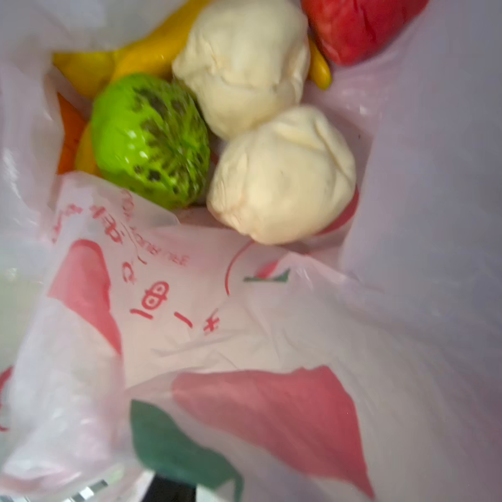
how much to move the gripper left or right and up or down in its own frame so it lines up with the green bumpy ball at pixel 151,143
Left 3.5 centimeters / up 7.3 centimeters

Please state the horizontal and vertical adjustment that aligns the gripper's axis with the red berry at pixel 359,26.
Right 7.4 centimeters / up 12.5 centimeters

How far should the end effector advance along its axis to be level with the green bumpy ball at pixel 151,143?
9.0 centimeters

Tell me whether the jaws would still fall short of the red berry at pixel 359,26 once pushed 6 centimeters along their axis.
Yes

